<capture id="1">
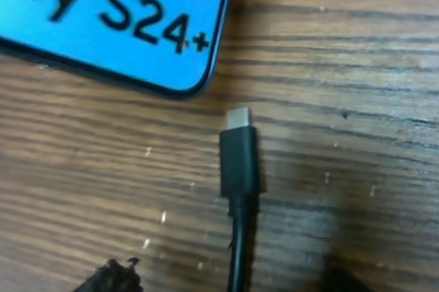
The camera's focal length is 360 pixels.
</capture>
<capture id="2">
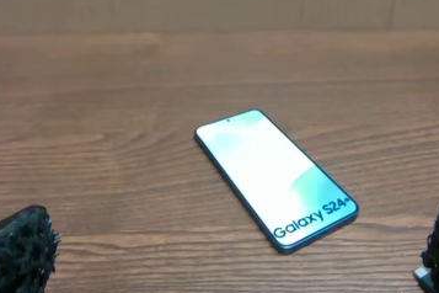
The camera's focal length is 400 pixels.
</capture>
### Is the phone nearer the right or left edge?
Right

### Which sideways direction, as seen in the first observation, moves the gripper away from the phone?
Right

